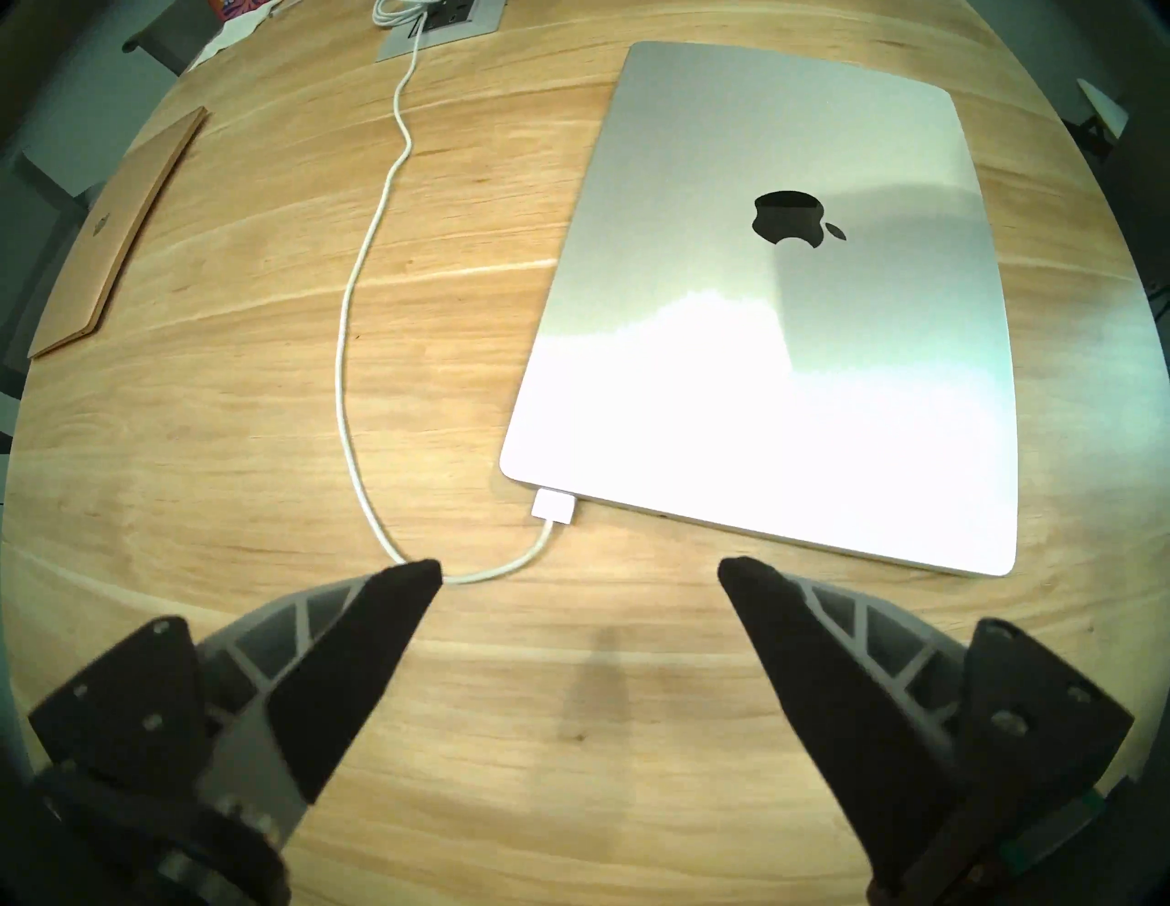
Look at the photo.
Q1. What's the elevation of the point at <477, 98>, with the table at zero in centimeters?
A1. 0.0

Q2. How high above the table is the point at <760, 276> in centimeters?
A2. 1.6

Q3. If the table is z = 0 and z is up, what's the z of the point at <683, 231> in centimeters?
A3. 1.6

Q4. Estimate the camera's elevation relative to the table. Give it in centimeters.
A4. 19.7

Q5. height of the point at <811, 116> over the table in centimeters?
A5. 1.8

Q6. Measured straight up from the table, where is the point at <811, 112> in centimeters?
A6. 1.8

